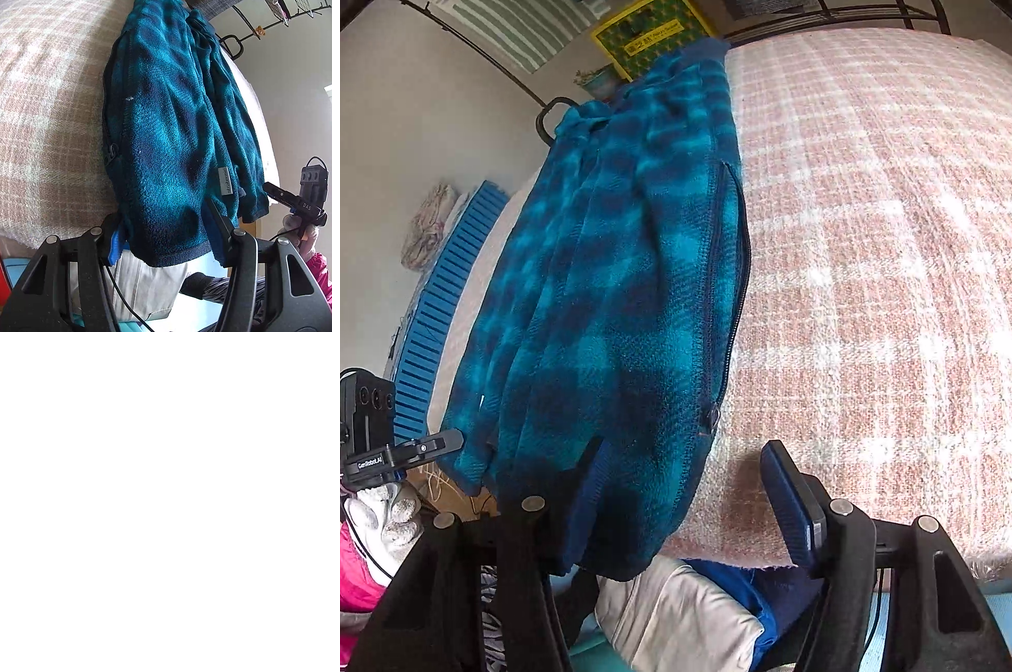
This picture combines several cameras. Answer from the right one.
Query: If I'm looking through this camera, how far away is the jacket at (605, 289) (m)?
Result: 0.166 meters
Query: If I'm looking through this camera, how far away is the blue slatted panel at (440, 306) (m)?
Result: 1.483 meters
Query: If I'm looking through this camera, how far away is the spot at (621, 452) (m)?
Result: 0.121 meters
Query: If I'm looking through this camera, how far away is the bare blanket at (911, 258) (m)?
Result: 0.111 meters
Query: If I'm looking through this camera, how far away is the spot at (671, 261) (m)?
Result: 0.144 meters
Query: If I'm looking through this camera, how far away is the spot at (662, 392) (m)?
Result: 0.122 meters
